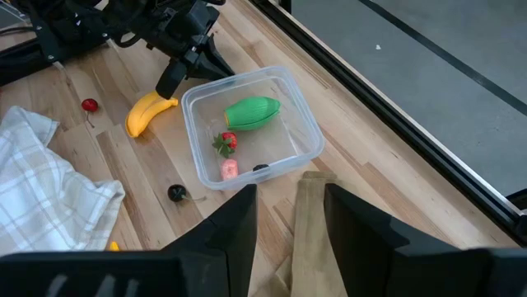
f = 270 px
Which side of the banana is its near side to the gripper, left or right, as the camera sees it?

Right

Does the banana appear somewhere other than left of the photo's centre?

No

